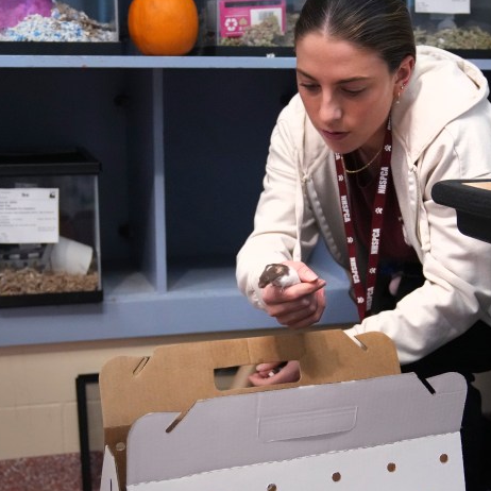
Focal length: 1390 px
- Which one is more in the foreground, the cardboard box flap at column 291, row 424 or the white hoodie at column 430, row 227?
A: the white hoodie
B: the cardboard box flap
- B: the cardboard box flap
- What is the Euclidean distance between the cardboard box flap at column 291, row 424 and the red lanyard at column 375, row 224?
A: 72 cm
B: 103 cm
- A: 72 cm
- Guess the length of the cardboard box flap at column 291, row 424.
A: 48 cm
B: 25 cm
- A: 48 cm
